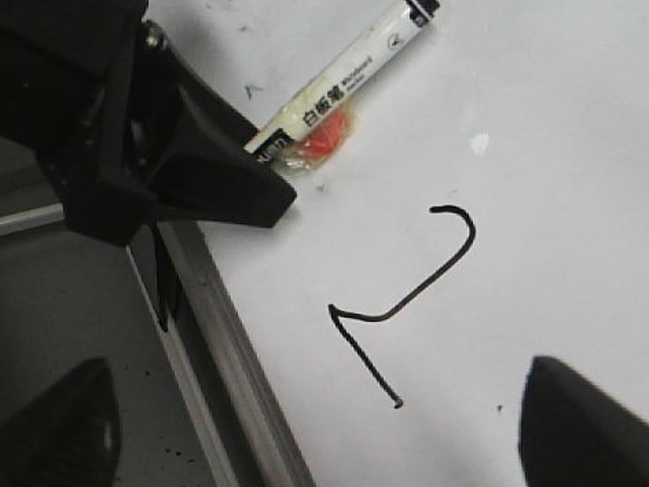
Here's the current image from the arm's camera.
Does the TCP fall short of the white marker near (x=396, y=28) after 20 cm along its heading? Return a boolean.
false
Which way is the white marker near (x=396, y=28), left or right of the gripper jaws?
right
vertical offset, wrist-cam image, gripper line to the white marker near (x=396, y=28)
up: 5.0 cm
